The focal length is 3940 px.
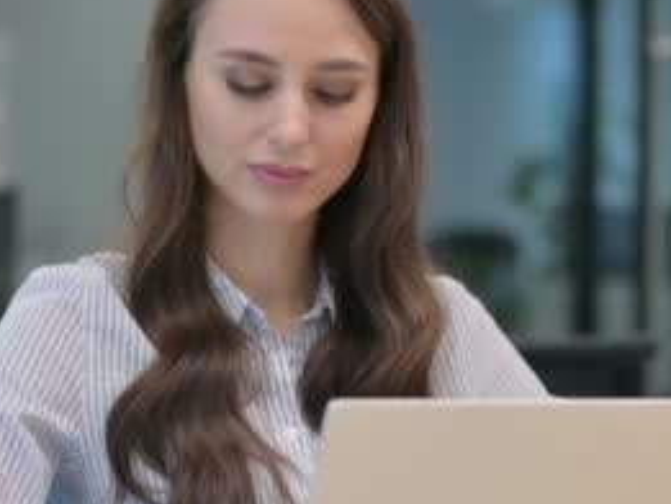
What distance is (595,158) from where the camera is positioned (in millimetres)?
8874

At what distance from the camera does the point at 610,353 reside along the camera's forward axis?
5320 mm

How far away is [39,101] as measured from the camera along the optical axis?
8018mm

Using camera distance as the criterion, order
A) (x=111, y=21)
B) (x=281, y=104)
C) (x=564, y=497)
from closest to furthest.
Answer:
(x=564, y=497), (x=281, y=104), (x=111, y=21)

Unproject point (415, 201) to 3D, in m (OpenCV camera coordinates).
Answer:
(0.07, -0.05, 3.58)

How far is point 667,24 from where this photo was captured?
347 inches

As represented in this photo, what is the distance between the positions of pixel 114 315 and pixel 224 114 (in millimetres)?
217

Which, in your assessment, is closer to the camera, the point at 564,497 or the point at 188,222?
the point at 564,497

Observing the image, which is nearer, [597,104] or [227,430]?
[227,430]

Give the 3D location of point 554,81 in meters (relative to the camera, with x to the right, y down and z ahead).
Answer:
(0.49, -0.38, 8.82)

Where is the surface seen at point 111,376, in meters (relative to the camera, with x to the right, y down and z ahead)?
(-0.19, 0.11, 3.35)

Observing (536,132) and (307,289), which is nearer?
(307,289)

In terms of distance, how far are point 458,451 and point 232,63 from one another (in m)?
0.88

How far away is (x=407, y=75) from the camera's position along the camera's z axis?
3.49 meters

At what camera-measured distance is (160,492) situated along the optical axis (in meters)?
3.29

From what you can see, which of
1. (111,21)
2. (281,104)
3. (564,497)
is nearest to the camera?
(564,497)

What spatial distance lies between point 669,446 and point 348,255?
37.8 inches

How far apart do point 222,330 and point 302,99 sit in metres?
0.24

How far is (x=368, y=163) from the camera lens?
139 inches

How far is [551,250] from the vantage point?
8839 mm

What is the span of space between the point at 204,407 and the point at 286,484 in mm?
97

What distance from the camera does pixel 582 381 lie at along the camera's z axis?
535 centimetres

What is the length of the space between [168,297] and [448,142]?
5.28 m
